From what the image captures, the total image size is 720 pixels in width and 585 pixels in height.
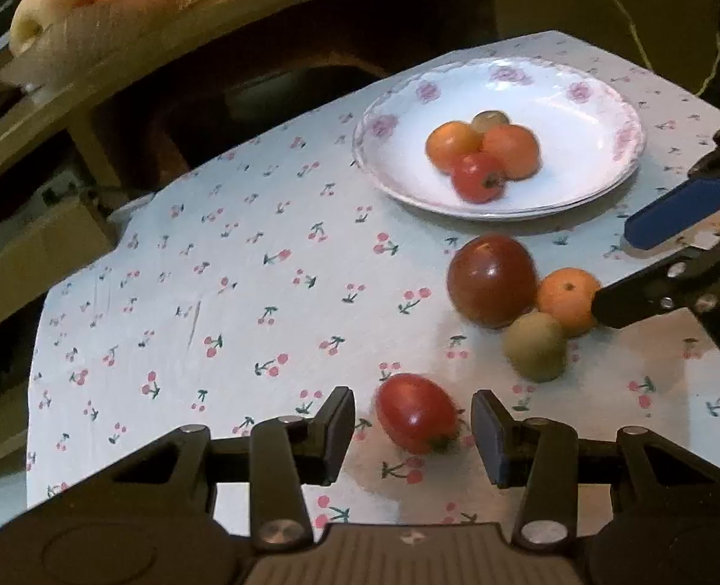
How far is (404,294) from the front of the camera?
0.752 feet

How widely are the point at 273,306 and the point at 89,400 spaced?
0.136 m

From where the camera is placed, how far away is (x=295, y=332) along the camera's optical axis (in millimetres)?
232

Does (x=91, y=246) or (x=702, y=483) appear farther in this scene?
(x=91, y=246)

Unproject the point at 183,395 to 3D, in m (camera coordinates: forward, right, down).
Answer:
(0.223, -0.096, 0.054)

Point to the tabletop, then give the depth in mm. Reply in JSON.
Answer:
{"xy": [198, 299], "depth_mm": 266}

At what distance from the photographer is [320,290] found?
0.245 meters

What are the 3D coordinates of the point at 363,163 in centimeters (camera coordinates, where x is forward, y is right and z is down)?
(25.2, 0.1, -7.4)

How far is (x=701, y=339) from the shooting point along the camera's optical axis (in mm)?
163

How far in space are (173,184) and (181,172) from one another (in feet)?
0.136

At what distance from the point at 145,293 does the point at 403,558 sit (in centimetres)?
28.0

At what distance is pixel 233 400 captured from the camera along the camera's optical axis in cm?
21.4

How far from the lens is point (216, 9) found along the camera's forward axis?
0.277 meters

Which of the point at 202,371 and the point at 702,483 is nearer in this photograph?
the point at 702,483

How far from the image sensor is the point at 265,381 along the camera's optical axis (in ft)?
0.711

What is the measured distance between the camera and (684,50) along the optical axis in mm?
440

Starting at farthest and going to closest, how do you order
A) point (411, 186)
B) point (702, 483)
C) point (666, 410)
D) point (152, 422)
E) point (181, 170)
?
point (181, 170)
point (411, 186)
point (152, 422)
point (666, 410)
point (702, 483)

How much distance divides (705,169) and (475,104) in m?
0.197
